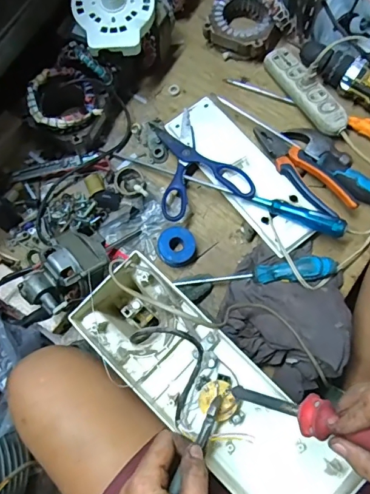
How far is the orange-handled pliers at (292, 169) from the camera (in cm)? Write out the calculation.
Edge pixels: (265, 129), (348, 208)
Physical size across the view ≈ 17.2 cm
Apparent size = √((348 - 265)² + (208 - 129)²) = 115 px
Focal length ≈ 420 px
Distance = focal length × physical size / apparent size = 420 × 17.2 / 115 = 62.8 cm
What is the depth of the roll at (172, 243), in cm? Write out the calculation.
Edge pixels: (155, 247), (196, 247)
Physical size across the view ≈ 6.1 cm
Apparent size = 196 - 155 = 41 px
Distance = focal length × physical size / apparent size = 420 × 6.1 / 41 = 62.5 cm
